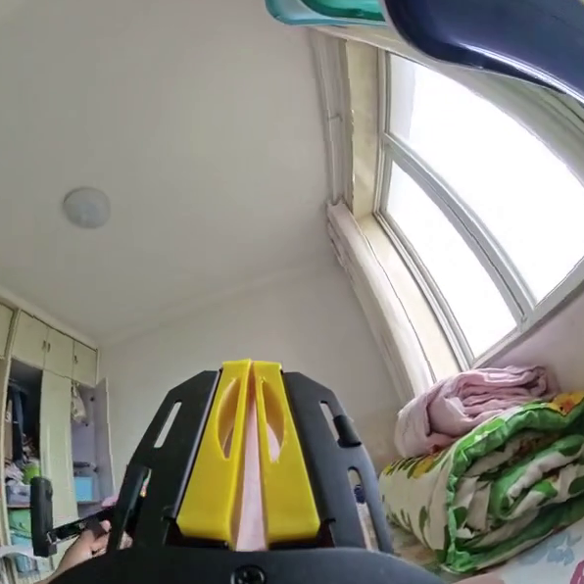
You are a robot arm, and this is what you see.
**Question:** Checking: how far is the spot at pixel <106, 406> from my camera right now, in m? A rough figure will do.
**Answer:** Its depth is about 4.04m.

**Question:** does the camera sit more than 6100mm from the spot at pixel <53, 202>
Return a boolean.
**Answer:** false

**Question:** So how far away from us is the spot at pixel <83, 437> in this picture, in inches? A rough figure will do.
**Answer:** I'd say 140in.

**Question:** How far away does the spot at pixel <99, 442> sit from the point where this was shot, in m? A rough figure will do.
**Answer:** The spot at pixel <99, 442> sits about 3.65m away.

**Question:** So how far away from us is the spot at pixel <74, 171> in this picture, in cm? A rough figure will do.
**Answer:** It's about 253cm away.

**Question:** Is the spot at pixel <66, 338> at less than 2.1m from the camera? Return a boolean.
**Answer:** false

